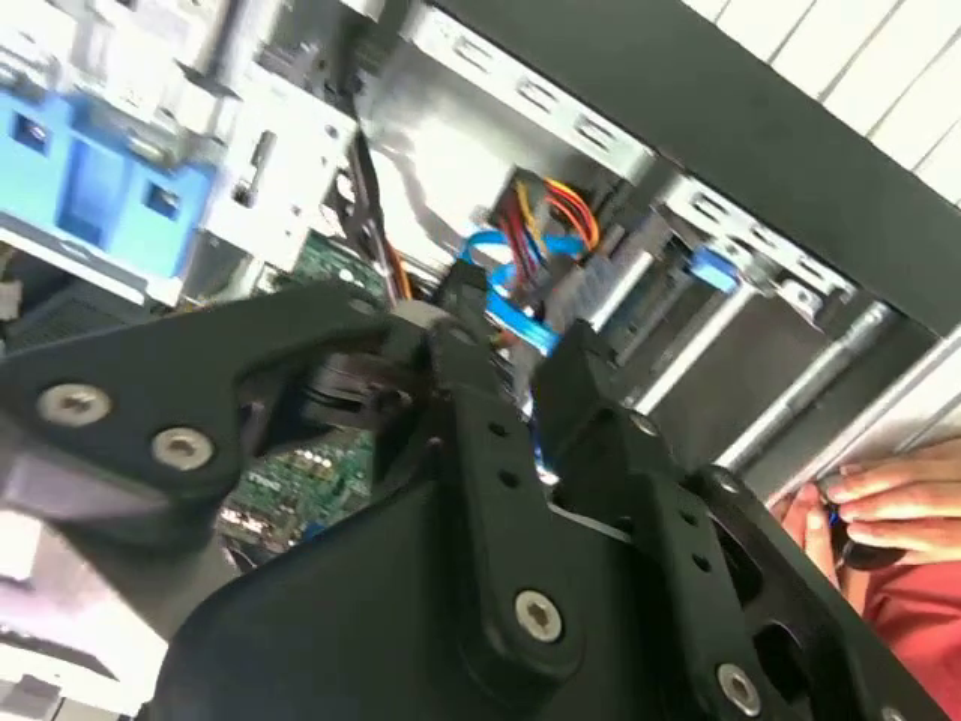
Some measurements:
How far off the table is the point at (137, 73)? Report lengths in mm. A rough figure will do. Its height is 163 millimeters.
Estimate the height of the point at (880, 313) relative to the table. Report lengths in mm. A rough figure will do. It's 170 millimeters up.
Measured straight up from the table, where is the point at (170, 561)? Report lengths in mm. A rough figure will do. It's 324 millimeters up.
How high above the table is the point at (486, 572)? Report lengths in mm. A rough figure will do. It's 325 millimeters up.
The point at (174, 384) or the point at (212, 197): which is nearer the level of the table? It's the point at (212, 197).
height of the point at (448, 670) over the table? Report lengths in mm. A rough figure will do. It's 333 millimeters up.
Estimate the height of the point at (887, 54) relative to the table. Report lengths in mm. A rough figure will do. Its height is 0 millimeters.
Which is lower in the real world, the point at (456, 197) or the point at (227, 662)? It's the point at (456, 197).
